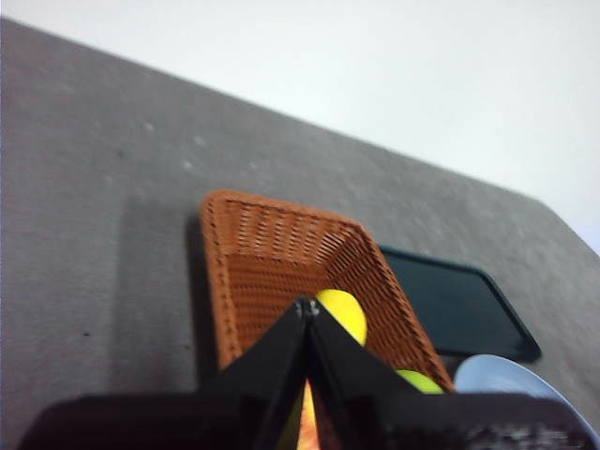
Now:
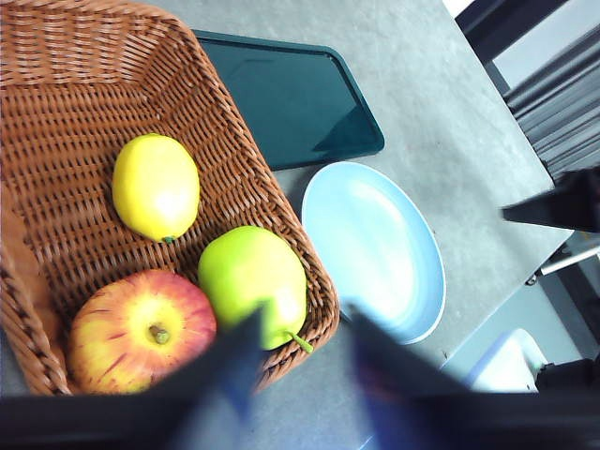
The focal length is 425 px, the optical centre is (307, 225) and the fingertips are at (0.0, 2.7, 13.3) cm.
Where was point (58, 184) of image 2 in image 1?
[263, 318]
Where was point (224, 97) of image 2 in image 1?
[390, 276]
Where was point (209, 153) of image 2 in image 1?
[375, 317]
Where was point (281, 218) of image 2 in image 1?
[435, 377]
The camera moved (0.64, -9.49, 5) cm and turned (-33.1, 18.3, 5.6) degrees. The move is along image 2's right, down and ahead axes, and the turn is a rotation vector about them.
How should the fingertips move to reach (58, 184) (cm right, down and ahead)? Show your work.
Match in image 1: (263, 318)
Lens distortion: small
Without the rotation = (263, 318) rotated by (33.1, -18.3, -5.6) degrees = (104, 71)
Parallax in y = 71 - 184 = -113 px
Pixels from centre = 71 - 225 = -154 px
Depth = (focal length · move down - pixels from centre · move ahead) / parallax = (425 · (-9.49) - (-154) · 5) / (-113) = (-4033.25 - (-770)) / (-113) = -3263.25 / (-113) = 28.9 cm
Right of the camera ≈ -16.8 cm
Down from the camera ≈ -2.8 cm
Offset = (right, down, depth) - fingertips = (-16.8, -2.8, 28.9) - (0.0, 2.7, 13.3) = (-16.8, -5.5, 15.6) cm
Would closing now pinch that exact spot? no
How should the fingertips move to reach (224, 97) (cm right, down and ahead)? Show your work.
Match in image 1: (390, 276)
Lens distortion: small
Without the rotation = (390, 276) rotated by (33.1, -18.3, -5.6) degrees = (242, 12)
Parallax in y = 12 - 97 = -85 px
Pixels from centre = 12 - 225 = -213 px
Depth = (focal length · move down - pixels from centre · move ahead) / parallax = (425 · (-9.49) - (-213) · 5) / (-85) = (-4033.25 - (-1065)) / (-85) = -2968.25 / (-85) = 34.9 cm
Right of the camera = (x - centre x) · depth / focal length = (224 - 307) · 34.9 / 425 = -6.8 cm
Down from the camera = (y - centre y) · depth / focal length = (97 - 225) · 34.9 / 425 = -10.5 cm
Offset = (right, down, depth) - fingertips = (-6.8, -10.5, 34.9) - (0.0, 2.7, 13.3) = (-6.8, -13.2, 21.6) cm
Would closing now pinch that exact spot? no
